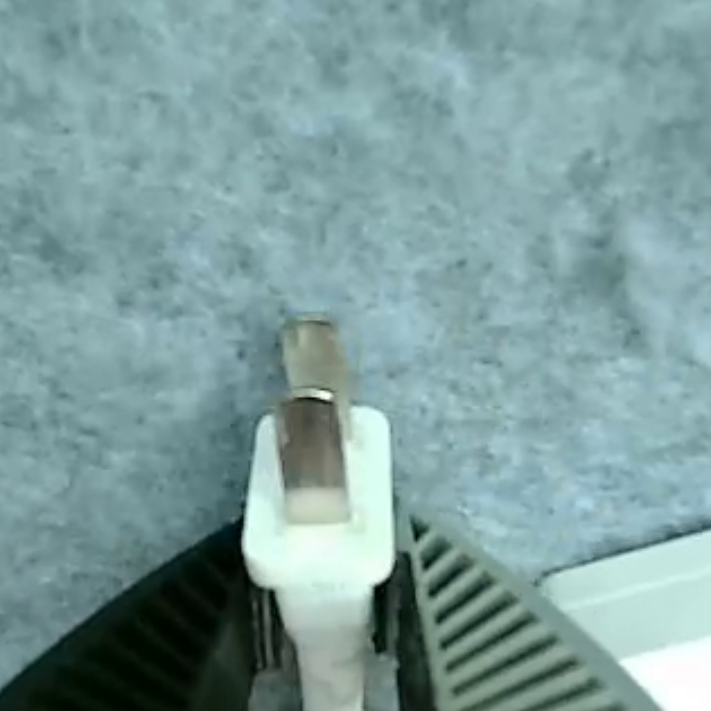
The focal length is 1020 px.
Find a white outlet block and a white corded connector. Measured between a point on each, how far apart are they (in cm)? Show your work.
White outlet block: at (707, 617), depth ~ 11.5 cm
White corded connector: at (321, 477), depth ~ 10.1 cm
Difference in the image plane ~ 4.6 cm
Depth difference = 11.5 - 10.1 = 1.4 cm
Straight-line distance = sqrt(difference in the image plane**2 + depth difference**2) = sqrt(4.6**2 + 1.4**2) = 4.8 cm
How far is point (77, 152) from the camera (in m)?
0.101
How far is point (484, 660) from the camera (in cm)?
9.8
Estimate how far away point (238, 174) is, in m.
0.102
